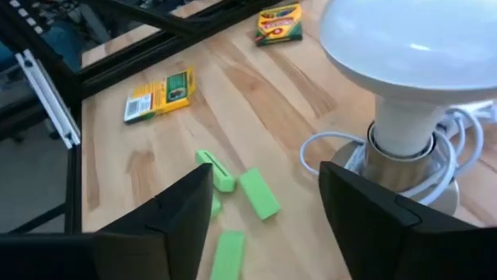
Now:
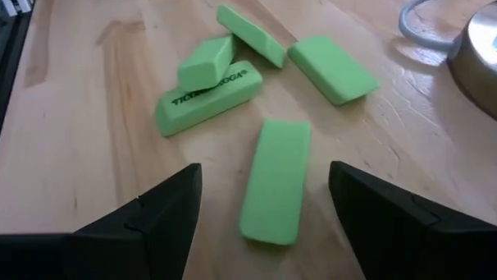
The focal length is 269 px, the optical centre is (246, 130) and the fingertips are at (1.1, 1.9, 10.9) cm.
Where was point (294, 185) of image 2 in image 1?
[233, 275]
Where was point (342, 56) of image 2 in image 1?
[263, 187]
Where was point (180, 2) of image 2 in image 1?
[174, 132]
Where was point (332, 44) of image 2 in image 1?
[259, 178]
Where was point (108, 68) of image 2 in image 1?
[136, 193]
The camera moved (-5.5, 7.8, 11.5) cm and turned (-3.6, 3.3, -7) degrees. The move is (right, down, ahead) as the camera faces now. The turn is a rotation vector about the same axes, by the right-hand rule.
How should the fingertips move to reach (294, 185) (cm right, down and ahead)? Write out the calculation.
Same point in image 1: (233, 275)
Lens distortion: small
Corrected for the turn = (233, 275) rotated by (3.6, -3.3, 7) degrees = (202, 251)
Disparity in x = 202 − 294 = -92 px
Pixels from centre = 202 − 246 = -44 px
Depth = (focal length × move right − pixels from centre × move ahead) ÷ disparity = (269 × (-5.5) − (-44) × 11.5) ÷ (-92) = (-1479.5 − (-506)) ÷ (-92) = -973.5 ÷ (-92) = 10.6 cm
Right of the camera = (x − centre x) × depth ÷ focal length = (294 − 246) × 10.6 ÷ 269 = 1.9 cm
Down from the camera = (y − centre y) × depth ÷ focal length = (185 − 130) × 10.6 ÷ 269 = 2.2 cm
Offset = (right, down, depth) − fingertips = (1.9, 2.2, 10.6) − (1.1, 1.9, 10.9) = (0.8, 0.3, -0.3) cm
Between the fingers? yes
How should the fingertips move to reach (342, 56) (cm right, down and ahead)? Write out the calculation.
Same point in image 1: (263, 187)
Lens distortion: small
Corrected for the turn = (263, 187) rotated by (3.6, -3.3, 7) degrees = (241, 170)
Disparity in y = 170 − 56 = 114 px
Pixels from centre = 170 − 130 = 40 px
Depth = (focal length × move down − pixels from centre × move ahead) ÷ disparity = (269 × 7.8 − 40 × 11.5) ÷ 114 = (2098.2 − 460) ÷ 114 = 1638.2 ÷ 114 = 14.4 cm
Right of the camera = (x − centre x) × depth ÷ focal length = (342 − 246) × 14.4 ÷ 269 = 5.1 cm
Down from the camera = (y − centre y) × depth ÷ focal length = (56 − 130) × 14.4 ÷ 269 = -4.0 cm
Offset = (right, down, depth) − fingertips = (5.1, -4.0, 14.4) − (1.1, 1.9, 10.9) = (4.0, -5.9, 3.5) cm
Between the fingers? no
